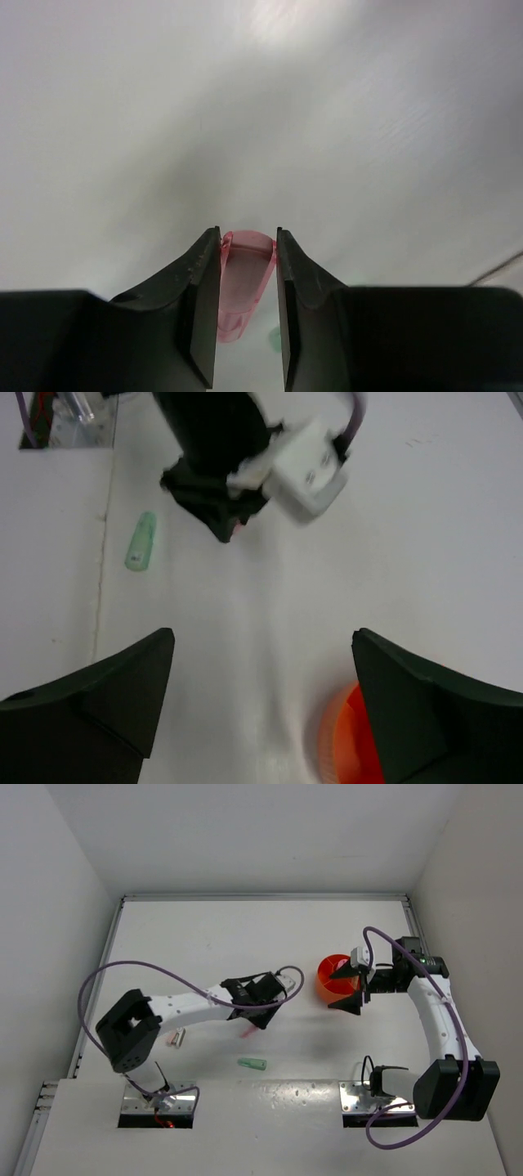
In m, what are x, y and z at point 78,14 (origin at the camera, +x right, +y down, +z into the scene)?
(-0.095, -0.093, 0.163)

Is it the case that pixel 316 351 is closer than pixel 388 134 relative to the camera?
Yes

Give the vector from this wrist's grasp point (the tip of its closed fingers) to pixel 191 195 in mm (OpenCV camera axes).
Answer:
(-39, -19, 52)

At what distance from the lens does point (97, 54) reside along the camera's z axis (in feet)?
0.557

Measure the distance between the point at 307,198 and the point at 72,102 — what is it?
0.483 ft

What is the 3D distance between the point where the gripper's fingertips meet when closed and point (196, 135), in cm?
7.4

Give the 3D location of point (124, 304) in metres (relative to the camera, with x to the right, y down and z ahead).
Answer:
(-0.029, 0.023, 0.067)

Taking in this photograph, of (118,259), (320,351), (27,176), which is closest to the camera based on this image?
(320,351)

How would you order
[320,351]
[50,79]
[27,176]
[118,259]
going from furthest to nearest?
[118,259] > [27,176] > [50,79] > [320,351]

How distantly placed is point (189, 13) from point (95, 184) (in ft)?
0.378

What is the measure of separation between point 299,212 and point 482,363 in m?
0.179

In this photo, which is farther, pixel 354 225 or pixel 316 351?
pixel 354 225

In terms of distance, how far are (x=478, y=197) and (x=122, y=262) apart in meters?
0.242

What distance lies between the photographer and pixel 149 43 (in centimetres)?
16.8

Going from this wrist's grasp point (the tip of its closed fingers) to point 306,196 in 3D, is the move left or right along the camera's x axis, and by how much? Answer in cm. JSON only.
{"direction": "right", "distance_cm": 3.3}

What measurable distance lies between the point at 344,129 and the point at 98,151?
0.146 m

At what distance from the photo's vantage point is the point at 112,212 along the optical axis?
205 millimetres

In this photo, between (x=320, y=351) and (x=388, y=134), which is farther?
(x=388, y=134)

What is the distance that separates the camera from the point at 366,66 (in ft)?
0.574

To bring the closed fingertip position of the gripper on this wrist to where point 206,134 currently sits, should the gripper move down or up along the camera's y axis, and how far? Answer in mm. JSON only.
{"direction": "up", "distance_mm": 54}

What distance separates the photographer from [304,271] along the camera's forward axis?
92 millimetres

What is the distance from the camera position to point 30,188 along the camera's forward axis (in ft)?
0.649

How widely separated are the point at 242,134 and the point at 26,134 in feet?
0.415

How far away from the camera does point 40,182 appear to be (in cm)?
19.6

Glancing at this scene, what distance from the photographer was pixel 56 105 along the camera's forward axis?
0.179 metres

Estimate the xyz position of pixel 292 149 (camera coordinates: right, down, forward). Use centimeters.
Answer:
(1.7, -2.8, 19.2)

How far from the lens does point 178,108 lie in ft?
0.596
